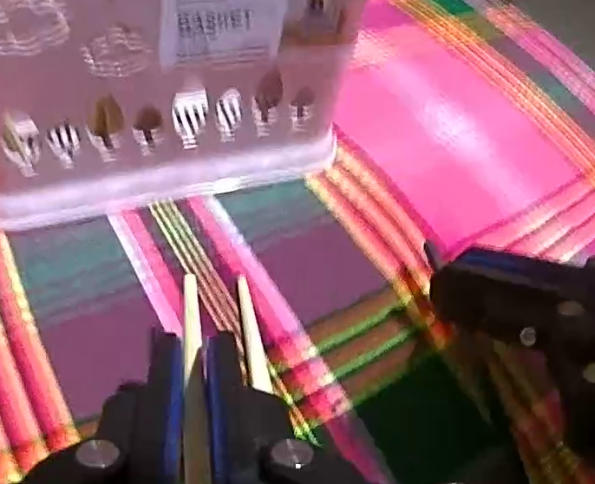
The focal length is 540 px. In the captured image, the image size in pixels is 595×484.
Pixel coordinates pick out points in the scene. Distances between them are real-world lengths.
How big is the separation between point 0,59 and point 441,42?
0.831 ft

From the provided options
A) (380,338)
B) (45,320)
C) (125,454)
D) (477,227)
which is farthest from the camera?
(477,227)

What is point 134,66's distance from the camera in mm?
144

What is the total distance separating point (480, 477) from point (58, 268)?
154 mm

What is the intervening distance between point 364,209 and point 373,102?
0.068m

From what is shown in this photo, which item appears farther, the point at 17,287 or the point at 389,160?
the point at 389,160

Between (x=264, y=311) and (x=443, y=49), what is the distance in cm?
20.6

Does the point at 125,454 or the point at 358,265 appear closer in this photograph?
the point at 125,454

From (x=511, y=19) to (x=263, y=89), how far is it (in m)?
0.261

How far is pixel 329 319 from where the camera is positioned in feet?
0.573

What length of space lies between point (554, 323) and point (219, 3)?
12.3 cm

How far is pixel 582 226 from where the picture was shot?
22.8 cm

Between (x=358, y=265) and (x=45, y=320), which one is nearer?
(x=45, y=320)

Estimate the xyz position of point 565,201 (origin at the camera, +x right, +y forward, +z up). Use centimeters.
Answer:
(13.1, 23.5, 1.7)

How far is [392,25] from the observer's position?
0.299 m

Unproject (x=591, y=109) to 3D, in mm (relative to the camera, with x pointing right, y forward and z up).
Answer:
(190, 293, 77)

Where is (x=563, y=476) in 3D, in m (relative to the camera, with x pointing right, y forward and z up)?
(0.095, 0.156, -0.080)

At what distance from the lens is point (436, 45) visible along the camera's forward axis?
11.59 inches

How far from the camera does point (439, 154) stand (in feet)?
0.769

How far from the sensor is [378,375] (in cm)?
16.6

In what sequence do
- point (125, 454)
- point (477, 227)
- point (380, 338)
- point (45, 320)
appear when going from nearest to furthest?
1. point (125, 454)
2. point (45, 320)
3. point (380, 338)
4. point (477, 227)

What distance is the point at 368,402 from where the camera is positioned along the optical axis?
160 mm

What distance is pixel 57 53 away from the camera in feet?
0.423
